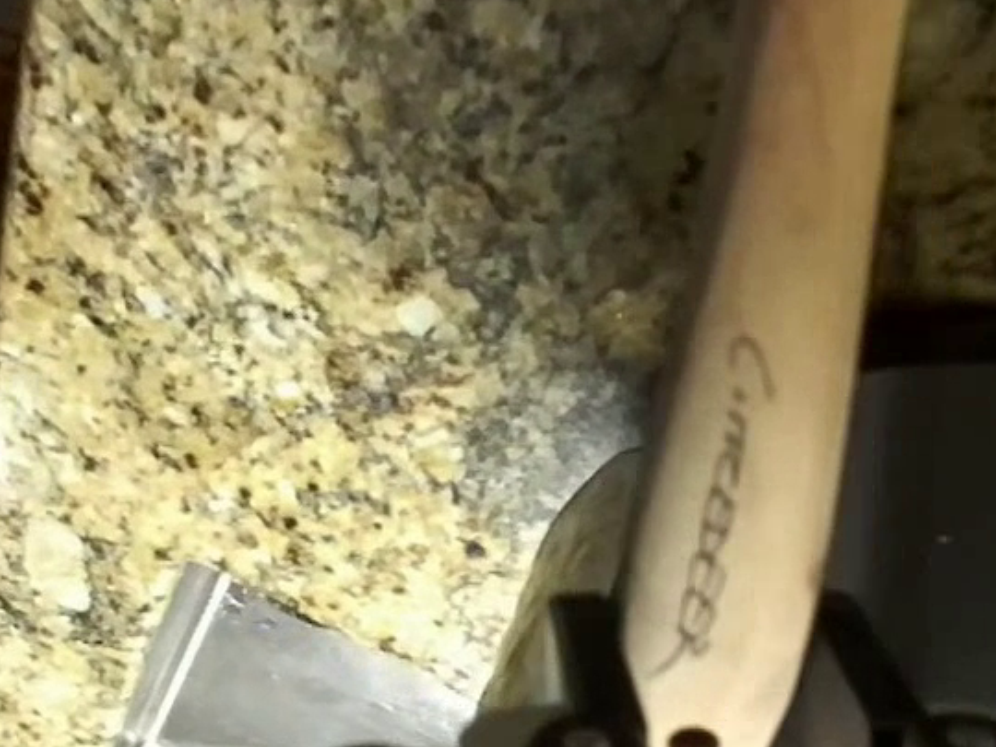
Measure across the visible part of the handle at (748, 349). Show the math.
True size ≈ 1.9 cm
Opposite edges: (686, 337), (855, 372)
Size in the image = √((855 − 686)² + (372 − 337)²) = 173 px
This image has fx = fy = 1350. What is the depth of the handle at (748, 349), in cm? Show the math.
Distance from the camera = focal length × true size ÷ size in the image = 1350 × 1.9 ÷ 173 = 14.8 cm
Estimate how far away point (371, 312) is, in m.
0.41
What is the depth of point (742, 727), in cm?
15.8
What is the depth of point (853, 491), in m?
0.29
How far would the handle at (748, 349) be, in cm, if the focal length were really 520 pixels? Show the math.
Distance from the camera = focal length × true size ÷ size in the image = 520 × 1.9 ÷ 173 = 5.7 cm
